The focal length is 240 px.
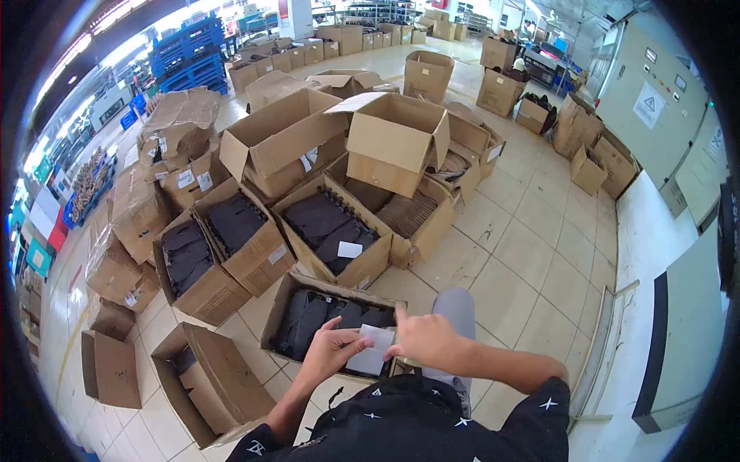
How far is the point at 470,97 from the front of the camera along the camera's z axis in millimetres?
2377

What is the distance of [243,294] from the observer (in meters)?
0.994

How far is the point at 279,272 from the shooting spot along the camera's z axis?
1084 mm

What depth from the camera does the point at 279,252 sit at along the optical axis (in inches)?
39.81

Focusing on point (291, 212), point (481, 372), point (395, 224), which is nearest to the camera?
point (481, 372)

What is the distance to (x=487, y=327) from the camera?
3.332 feet

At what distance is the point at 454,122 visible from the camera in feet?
3.732

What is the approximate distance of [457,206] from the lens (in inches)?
53.21

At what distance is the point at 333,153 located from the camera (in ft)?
3.849

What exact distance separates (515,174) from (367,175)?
1337 millimetres

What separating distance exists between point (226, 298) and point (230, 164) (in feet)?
1.997

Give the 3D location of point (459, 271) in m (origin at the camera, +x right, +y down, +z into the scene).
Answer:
(0.441, 0.173, 1.173)

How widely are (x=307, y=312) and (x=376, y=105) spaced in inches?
34.63

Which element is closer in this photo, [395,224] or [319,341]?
[319,341]

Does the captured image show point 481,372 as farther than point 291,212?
No

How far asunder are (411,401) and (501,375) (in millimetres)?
226

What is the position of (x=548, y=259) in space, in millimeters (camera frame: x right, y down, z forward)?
(1117, 134, 1222)

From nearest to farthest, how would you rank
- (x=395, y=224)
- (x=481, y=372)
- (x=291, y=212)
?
(x=481, y=372)
(x=291, y=212)
(x=395, y=224)

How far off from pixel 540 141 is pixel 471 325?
7.819ft

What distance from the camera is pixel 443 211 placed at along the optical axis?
1080 mm

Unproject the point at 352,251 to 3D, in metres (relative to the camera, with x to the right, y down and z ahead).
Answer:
(-0.087, 0.051, 0.929)

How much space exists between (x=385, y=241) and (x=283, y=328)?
0.516 m
